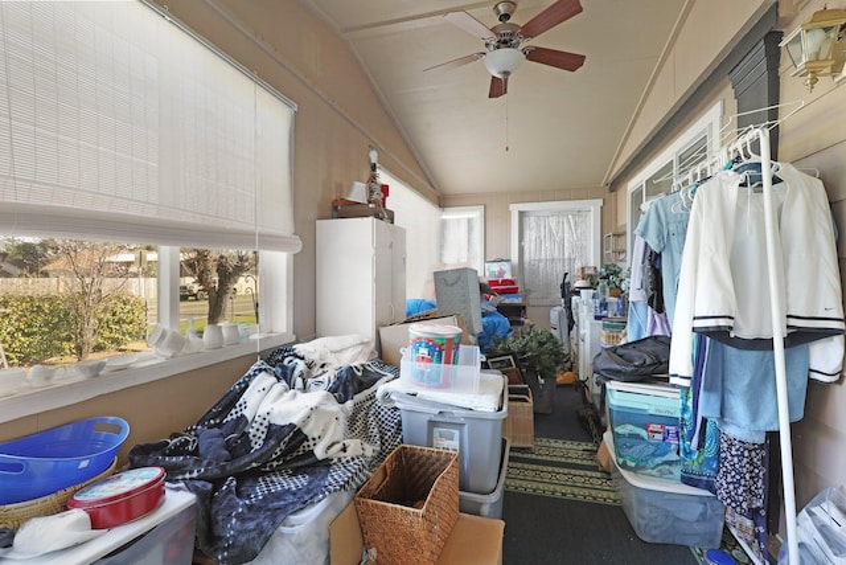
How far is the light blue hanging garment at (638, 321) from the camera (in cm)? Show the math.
Opposite edges: (638, 301), (635, 340)
Real size ~ 23.3 cm
Apparent size = sqrt((638 - 635)**2 + (340 - 301)**2) = 39 px
Focal length ~ 380 px
Depth = focal length * real size / apparent size = 380 * 23.3 / 39 = 227.0 cm
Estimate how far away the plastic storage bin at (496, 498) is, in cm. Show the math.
Opposite edges: (503, 437), (494, 518)
Real size ~ 31.8 cm
Apparent size = sqrt((503 - 494)**2 + (518 - 437)**2) = 81 px
Depth = focal length * real size / apparent size = 380 * 31.8 / 81 = 149.2 cm
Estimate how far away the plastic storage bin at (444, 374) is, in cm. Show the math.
Opposite edges: (400, 369), (480, 369)
Real size ~ 32.7 cm
Apparent size = 480 - 400 = 80 px
Depth = focal length * real size / apparent size = 380 * 32.7 / 80 = 155.3 cm
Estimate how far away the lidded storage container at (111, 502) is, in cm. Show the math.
Opposite edges: (67, 507), (165, 474)
Real size ~ 25.5 cm
Apparent size = sqrt((165 - 67)**2 + (507 - 474)**2) = 103 px
Depth = focal length * real size / apparent size = 380 * 25.5 / 103 = 94.1 cm
